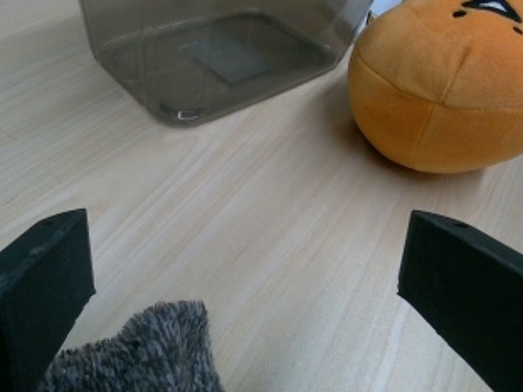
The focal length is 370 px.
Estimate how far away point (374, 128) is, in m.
0.219
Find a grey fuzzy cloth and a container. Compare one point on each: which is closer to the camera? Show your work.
Grey fuzzy cloth: pixel (147, 365), depth ≈ 12.5 cm
Container: pixel (202, 56), depth ≈ 21.1 cm
Comparison: 12.5 < 21.1
Answer: grey fuzzy cloth
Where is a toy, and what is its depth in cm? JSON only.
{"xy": [459, 63], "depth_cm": 17.4}
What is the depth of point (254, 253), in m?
0.192
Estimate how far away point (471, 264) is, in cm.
7.6
